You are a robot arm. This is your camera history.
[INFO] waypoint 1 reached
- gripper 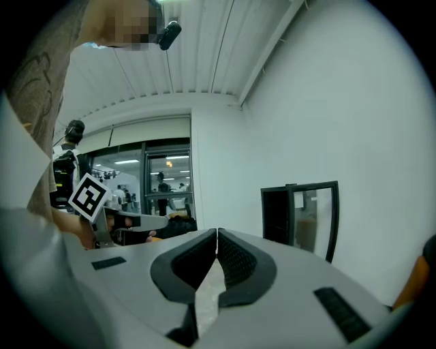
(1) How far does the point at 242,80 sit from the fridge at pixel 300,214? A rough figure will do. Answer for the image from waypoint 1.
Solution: The distance is about 222 centimetres.
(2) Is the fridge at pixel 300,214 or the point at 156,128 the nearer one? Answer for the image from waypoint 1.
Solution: Looks like the fridge at pixel 300,214.
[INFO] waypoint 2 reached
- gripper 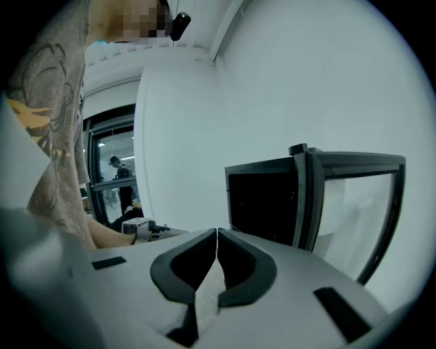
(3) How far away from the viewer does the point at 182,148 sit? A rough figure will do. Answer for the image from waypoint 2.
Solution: Estimated at 100 centimetres.
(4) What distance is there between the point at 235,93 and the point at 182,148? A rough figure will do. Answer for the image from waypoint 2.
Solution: About 82 centimetres apart.
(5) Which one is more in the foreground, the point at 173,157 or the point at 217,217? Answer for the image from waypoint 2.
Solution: The point at 173,157, it seems.
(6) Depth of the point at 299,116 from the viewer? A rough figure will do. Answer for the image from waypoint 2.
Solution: It's 44 centimetres away.
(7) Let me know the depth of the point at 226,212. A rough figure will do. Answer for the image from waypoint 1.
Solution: It's about 150 centimetres away.
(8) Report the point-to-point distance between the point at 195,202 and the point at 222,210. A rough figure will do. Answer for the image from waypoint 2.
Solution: About 32 centimetres apart.
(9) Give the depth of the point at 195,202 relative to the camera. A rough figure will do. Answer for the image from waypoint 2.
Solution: I'd estimate 105 centimetres.
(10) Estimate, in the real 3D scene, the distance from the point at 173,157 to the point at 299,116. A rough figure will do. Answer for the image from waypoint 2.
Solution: I get 106 centimetres.
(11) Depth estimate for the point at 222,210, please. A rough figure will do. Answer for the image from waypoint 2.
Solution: That's 115 centimetres.
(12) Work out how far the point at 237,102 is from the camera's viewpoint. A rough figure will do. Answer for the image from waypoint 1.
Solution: It's roughly 184 centimetres from the lens.
